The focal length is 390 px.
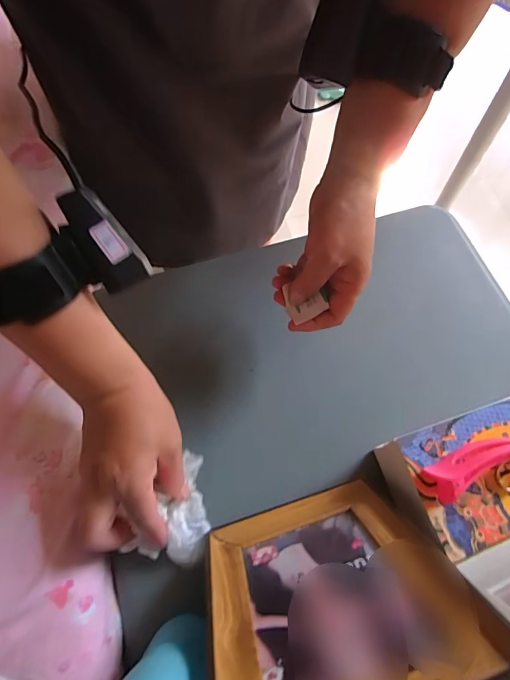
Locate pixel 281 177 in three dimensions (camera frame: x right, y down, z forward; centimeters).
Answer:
(4.5, -27.4, 64.8)

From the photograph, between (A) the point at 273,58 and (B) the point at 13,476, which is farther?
(A) the point at 273,58

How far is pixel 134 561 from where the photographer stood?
35.7 cm

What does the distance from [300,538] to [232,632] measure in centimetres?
9.4

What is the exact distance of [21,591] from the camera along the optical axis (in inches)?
12.03

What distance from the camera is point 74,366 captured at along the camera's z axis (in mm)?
268

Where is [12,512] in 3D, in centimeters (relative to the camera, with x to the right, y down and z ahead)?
(-19.1, 13.5, 32.5)

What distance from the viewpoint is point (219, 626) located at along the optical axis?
24.7 centimetres

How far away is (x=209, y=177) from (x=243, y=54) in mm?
172

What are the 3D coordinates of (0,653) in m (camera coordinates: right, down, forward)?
(-0.178, 0.220, 0.295)

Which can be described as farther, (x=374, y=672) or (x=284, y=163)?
(x=284, y=163)

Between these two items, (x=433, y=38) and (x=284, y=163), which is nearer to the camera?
(x=433, y=38)

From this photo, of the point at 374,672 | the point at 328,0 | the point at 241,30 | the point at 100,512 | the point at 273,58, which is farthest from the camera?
the point at 273,58

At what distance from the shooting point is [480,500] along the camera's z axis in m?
0.30

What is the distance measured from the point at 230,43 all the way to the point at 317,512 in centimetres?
48.9

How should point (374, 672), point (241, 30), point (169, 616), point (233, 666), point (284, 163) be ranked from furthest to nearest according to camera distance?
point (284, 163) > point (241, 30) > point (169, 616) > point (233, 666) > point (374, 672)

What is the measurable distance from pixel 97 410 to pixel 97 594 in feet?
0.48

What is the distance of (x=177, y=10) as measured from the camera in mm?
374

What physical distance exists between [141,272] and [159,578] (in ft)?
0.85

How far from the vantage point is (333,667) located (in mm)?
213

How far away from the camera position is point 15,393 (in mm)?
363

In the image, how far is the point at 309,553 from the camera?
0.30m
